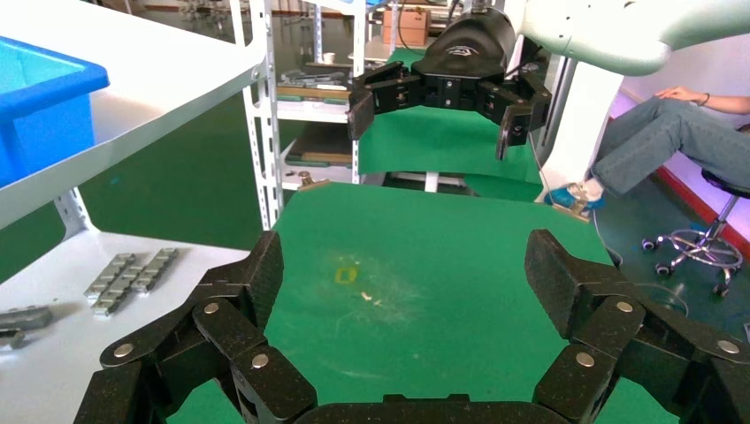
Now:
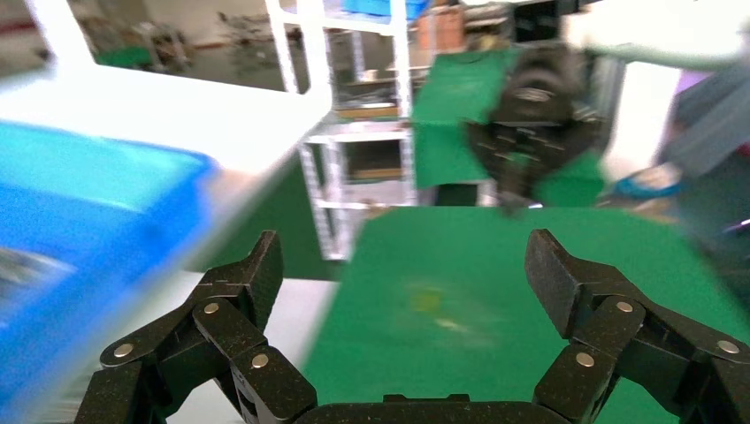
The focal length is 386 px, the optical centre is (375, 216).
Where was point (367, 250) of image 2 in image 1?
[295, 220]
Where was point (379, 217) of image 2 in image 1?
[311, 189]
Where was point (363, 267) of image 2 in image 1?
[289, 236]
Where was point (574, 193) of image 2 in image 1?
[510, 194]
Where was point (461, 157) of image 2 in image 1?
[407, 147]
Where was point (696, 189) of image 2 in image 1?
[615, 206]
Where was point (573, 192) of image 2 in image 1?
[509, 193]
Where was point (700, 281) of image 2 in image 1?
hidden
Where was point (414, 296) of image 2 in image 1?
[336, 268]
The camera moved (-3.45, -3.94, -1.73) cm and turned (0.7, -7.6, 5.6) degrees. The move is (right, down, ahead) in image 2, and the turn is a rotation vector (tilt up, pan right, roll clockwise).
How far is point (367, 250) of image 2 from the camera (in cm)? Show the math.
Same point in image 1: (295, 220)
Lens distortion: small
Without the rotation = (295, 220) rotated by (-0.7, 7.6, -5.6) degrees = (348, 230)
Disparity in y = 230 - 250 = -20 px
Pixels from centre = 230 - 216 = 14 px
Depth = (focal length * move down - pixels from centre * move ahead) / disparity = (386 * (-3.94) - 14 * (-1.73)) / (-20) = (-1520.84 - (-24.22)) / (-20) = -1496.62 / (-20) = 74.8 cm
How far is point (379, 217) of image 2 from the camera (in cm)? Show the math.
Same point in image 1: (311, 189)
Lens distortion: small
Without the rotation = (311, 189) rotated by (-0.7, 7.6, -5.6) degrees = (361, 198)
Disparity in y = 198 - 217 = -19 px
Pixels from centre = 198 - 216 = -18 px
Depth = (focal length * move down - pixels from centre * move ahead) / disparity = (386 * (-3.94) - (-18) * (-1.73)) / (-19) = (-1520.84 - 31.14) / (-19) = -1551.98 / (-19) = 81.7 cm
